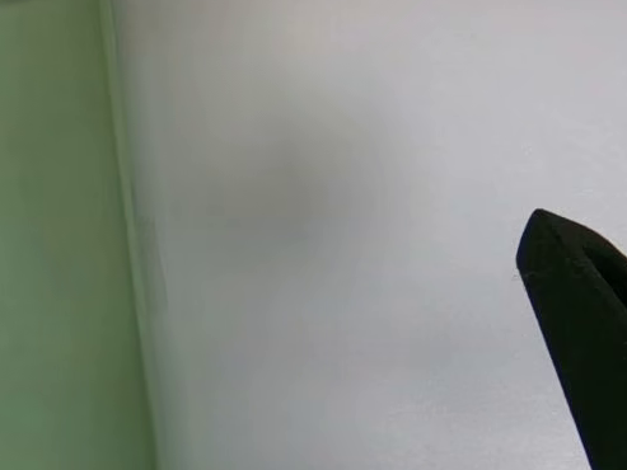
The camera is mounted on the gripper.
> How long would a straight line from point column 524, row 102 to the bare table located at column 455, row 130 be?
2.2 cm.
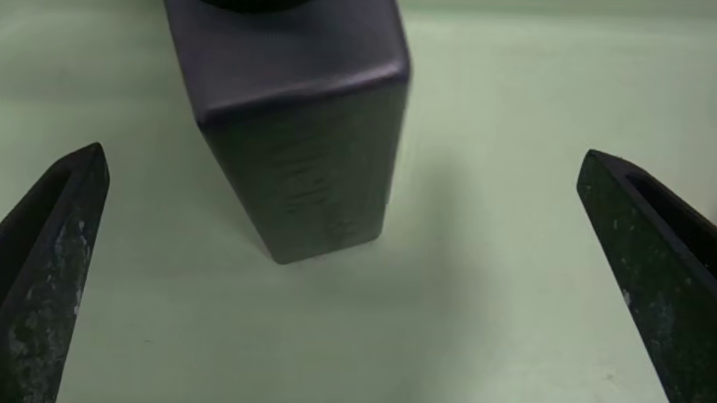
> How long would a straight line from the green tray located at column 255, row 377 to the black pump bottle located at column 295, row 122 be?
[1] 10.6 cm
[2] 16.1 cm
[1]
